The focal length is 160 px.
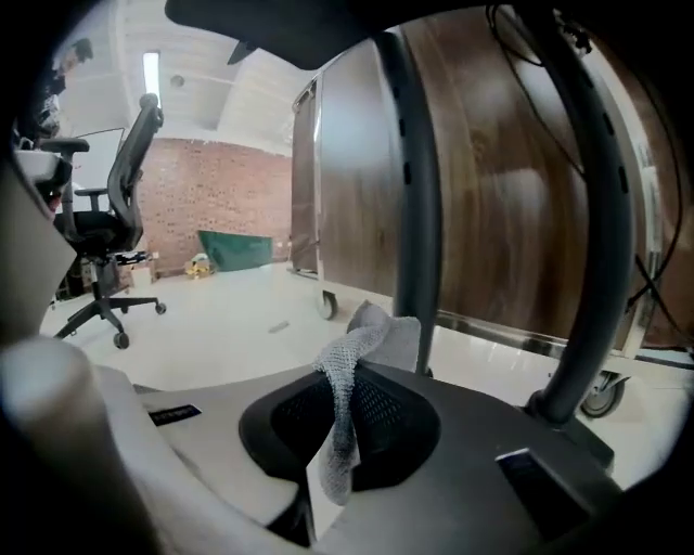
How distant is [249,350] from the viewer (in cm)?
45.0

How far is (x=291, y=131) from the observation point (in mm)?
2860

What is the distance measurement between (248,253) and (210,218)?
1.161 meters

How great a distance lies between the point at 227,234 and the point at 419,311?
2907 mm

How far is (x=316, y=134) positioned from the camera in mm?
474

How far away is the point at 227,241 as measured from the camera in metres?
2.248

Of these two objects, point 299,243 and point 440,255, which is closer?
point 440,255

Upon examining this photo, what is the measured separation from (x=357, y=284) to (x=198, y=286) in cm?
179.5

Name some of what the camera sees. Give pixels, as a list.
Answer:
- single grey cloth [373,336]

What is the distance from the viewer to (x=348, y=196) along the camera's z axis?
40.6 cm

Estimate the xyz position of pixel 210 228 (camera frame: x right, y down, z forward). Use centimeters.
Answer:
(-256.5, -89.3, 255.7)

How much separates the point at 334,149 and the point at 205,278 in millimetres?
2401

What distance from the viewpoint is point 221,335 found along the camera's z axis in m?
0.520

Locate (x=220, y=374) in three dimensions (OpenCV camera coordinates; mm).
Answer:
(-328, 265, 330)

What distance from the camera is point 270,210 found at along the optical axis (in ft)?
11.104

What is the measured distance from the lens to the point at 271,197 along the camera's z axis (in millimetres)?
3359

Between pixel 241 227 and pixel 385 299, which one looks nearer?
pixel 385 299

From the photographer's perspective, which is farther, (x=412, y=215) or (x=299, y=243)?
(x=299, y=243)
